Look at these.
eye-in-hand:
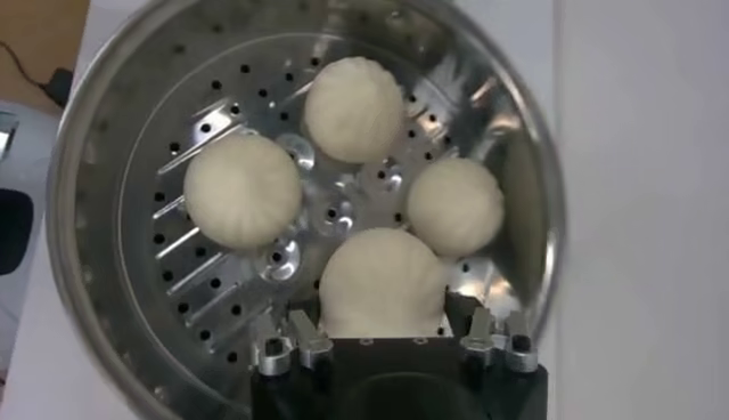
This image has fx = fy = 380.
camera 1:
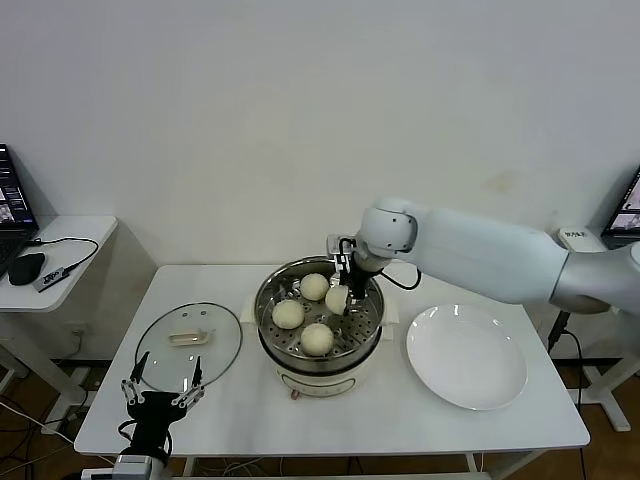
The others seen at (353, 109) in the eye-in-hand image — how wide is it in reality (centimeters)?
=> 6.9
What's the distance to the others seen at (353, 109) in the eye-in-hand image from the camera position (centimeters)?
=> 24.9
